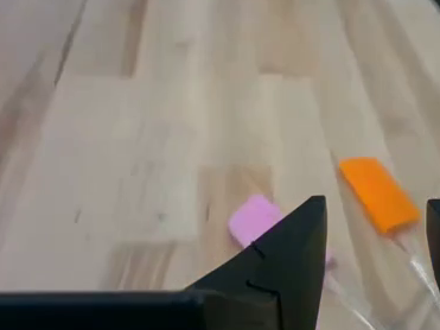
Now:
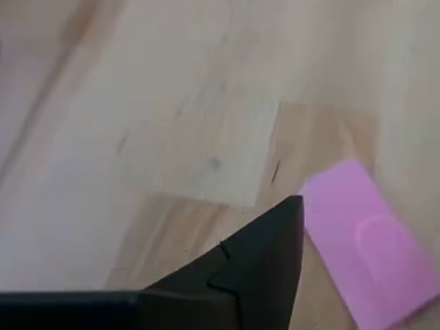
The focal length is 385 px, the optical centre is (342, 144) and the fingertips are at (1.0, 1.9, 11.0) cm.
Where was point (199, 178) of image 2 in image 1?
[151, 228]
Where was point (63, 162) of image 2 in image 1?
[27, 237]
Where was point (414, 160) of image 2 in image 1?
[298, 190]
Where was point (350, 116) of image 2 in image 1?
[250, 169]
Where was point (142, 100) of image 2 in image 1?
[86, 182]
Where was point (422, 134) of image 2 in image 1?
[299, 173]
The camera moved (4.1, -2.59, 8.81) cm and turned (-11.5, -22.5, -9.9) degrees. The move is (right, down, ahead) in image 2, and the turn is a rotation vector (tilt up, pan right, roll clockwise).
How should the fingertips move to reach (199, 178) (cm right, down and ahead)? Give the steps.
Match in image 1: (151, 228)
Lens distortion: small
Corrected for the turn = (151, 228) rotated by (11.5, 22.5, 9.9) degrees = (313, 127)
Parallax in x = 313 − 199 = 114 px
Pixels from centre = 313 − 342 = -29 px
Depth = (focal length × move right − pixels from centre × move ahead) / parallax = (385 × 4.1 − (-29) × 8.81) / 114 = (1578.5 − (-255.49)) / 114 = 1833.99 / 114 = 16.1 cm
Right of the camera = (x − centre x) × depth / focal length = (199 − 342) × 16.1 / 385 = -6.0 cm
Down from the camera = (y − centre y) × depth / focal length = (178 − 144) × 16.1 / 385 = 1.4 cm
From the fingertips = (right, down, depth) − fingertips = (-6.0, 1.4, 16.1) − (1.0, 1.9, 11.0) = (-7.0, -0.5, 5.1) cm
Between the fingers? no
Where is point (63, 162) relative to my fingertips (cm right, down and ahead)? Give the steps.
Match in image 1: (27, 237)
Lens distortion: small
Corrected for the turn = (27, 237) rotated by (11.5, 22.5, 9.9) degrees = (225, 115)
Parallax in x = 225 − 63 = 162 px
Pixels from centre = 225 − 342 = -117 px
Depth = (focal length × move right − pixels from centre × move ahead) / parallax = (385 × 4.1 − (-117) × 8.81) / 162 = (1578.5 − (-1030.77)) / 162 = 2609.27 / 162 = 16.1 cm
Right of the camera = (x − centre x) × depth / focal length = (63 − 342) × 16.1 / 385 = -11.7 cm
Down from the camera = (y − centre y) × depth / focal length = (162 − 144) × 16.1 / 385 = 0.8 cm
From the fingertips = (right, down, depth) − fingertips = (-11.7, 0.8, 16.1) − (1.0, 1.9, 11.0) = (-12.7, -1.1, 5.1) cm
Between the fingers? no
